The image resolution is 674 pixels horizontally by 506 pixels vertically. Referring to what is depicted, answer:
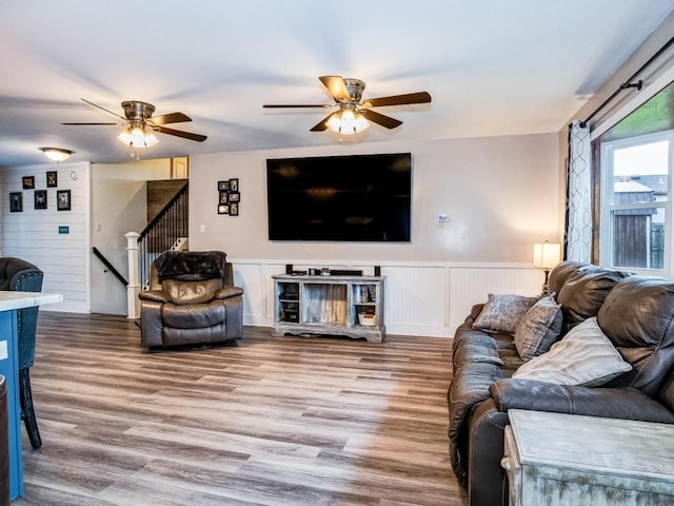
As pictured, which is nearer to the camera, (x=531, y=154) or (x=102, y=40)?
(x=102, y=40)

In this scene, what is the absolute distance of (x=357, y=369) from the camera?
146 inches

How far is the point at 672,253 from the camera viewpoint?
93.0 inches

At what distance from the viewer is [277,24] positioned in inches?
89.9

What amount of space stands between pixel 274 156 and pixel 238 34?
3.08m

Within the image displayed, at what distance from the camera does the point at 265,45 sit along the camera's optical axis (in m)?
2.54

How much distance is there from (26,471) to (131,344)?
2.71 m

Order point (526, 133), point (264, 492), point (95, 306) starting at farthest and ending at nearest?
point (95, 306)
point (526, 133)
point (264, 492)

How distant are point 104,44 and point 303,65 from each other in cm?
122

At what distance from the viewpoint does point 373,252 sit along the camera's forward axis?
5.20m

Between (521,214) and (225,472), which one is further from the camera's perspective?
(521,214)

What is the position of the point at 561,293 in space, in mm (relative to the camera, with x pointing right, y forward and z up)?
(1448, 2686, -261)

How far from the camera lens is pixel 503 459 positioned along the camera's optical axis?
141 centimetres

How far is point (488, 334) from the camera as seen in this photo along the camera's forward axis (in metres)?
3.15

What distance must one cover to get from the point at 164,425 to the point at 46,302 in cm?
107

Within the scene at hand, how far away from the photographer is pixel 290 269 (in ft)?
17.3

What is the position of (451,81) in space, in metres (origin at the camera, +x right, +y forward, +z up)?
(0.86, 3.13, 1.29)

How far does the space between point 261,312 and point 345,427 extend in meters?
3.22

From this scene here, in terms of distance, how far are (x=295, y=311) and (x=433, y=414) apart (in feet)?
8.74

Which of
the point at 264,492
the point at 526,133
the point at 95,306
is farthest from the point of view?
the point at 95,306

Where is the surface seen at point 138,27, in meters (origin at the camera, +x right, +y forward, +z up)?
(-1.11, 2.33, 1.26)

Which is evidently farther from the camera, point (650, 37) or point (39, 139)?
point (39, 139)

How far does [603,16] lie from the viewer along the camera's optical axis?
2205mm
